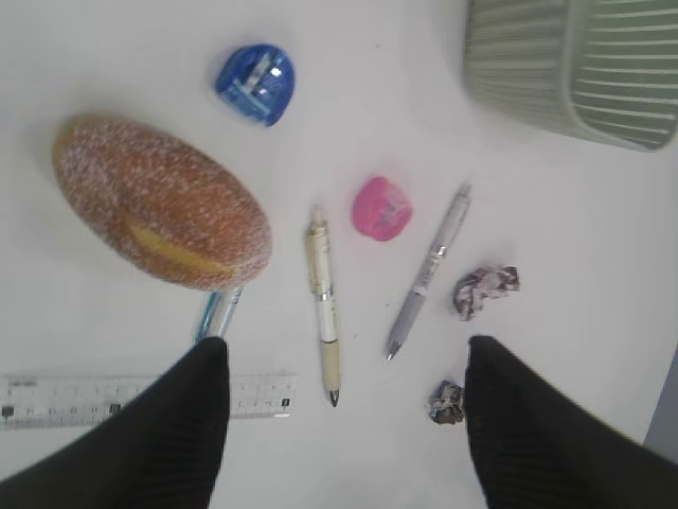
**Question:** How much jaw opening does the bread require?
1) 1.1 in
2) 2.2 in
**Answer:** 2

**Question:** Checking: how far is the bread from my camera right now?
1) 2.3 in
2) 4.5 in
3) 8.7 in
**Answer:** 3

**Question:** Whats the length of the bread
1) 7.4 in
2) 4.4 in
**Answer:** 2

